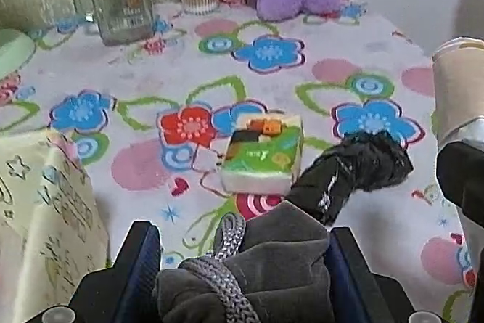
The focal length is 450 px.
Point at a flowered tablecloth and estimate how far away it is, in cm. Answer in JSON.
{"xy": [277, 55], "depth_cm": 49.2}
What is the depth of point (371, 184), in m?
0.300
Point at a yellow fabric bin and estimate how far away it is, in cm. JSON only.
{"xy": [58, 199], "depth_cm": 20.5}
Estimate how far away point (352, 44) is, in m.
0.503
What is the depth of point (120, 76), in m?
0.488
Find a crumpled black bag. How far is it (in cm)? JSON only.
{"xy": [353, 170], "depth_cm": 28.6}
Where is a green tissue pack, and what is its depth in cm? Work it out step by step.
Pixel: (262, 160)
Edge pixels: (225, 152), (300, 158)
Span in the image = sqrt((300 - 225)**2 + (158 - 152)**2) = 75 px
Real span ~ 5.5 cm
Distance = focal length * real span / span in the image = 450 * 5.5 / 75 = 33.0 cm
